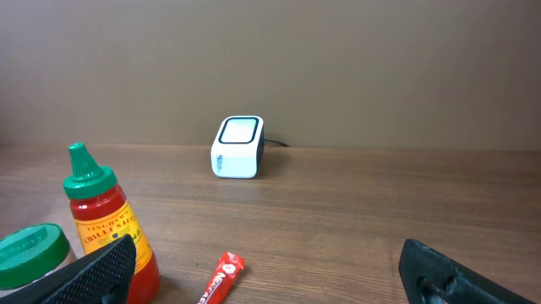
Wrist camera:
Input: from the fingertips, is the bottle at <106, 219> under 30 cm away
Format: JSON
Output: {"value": true}
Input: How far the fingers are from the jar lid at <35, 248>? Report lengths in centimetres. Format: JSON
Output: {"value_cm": 28.7}
